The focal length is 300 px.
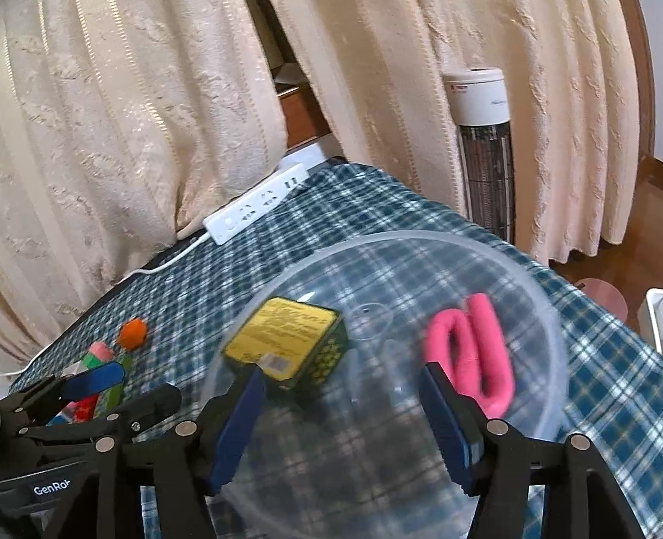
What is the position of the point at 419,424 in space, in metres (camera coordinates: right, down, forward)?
(0.049, 0.087, 0.149)

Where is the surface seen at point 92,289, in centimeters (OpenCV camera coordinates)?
(-52.4, 3.3, 50.7)

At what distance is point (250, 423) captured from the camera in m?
0.091

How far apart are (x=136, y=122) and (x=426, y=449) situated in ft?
1.809

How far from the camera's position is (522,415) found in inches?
4.93

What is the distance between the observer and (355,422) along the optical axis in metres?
0.165

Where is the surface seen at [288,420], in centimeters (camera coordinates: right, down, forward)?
(-2.9, 9.9, 18.2)

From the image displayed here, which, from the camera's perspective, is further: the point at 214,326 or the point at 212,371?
the point at 214,326

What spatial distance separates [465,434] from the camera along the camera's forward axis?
0.221ft

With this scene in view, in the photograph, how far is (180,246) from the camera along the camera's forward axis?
0.516 metres

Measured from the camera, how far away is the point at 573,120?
0.605 metres

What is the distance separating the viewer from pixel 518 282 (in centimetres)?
16.0

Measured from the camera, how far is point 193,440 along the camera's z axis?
0.220 ft

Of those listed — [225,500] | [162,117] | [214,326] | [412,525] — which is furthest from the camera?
[162,117]

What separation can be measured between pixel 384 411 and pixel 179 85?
547 mm

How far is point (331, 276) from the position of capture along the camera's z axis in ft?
0.843

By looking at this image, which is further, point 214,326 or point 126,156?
point 126,156

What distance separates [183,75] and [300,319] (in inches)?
18.44

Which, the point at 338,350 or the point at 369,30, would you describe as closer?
the point at 338,350

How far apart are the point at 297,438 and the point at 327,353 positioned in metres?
0.060

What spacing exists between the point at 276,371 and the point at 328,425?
0.048m

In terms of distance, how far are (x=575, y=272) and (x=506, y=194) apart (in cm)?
74.3

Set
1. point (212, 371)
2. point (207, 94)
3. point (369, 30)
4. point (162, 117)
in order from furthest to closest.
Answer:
point (162, 117) > point (369, 30) > point (207, 94) > point (212, 371)
